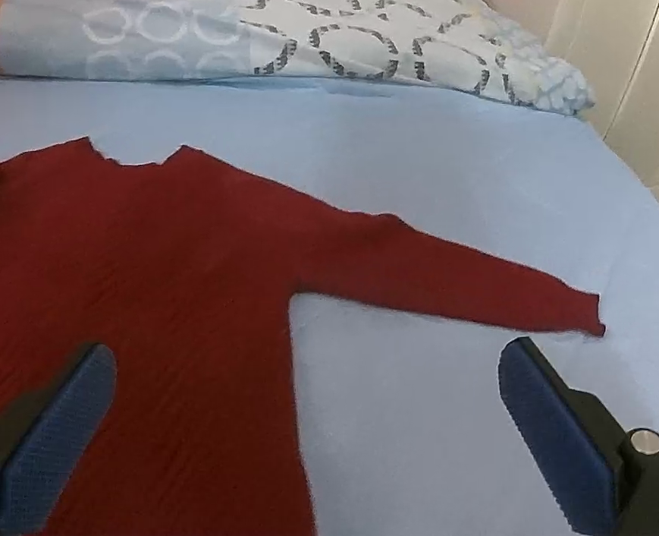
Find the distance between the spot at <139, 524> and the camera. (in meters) Roughly 0.275 m.
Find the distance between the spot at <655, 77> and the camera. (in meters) Roughly 1.216 m.
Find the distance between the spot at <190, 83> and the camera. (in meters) Roughly 0.742 m.
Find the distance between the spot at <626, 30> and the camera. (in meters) Roughly 1.099 m.
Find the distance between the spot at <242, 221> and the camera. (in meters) Roughly 0.524 m.
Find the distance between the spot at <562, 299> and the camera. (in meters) Roughly 0.529 m.
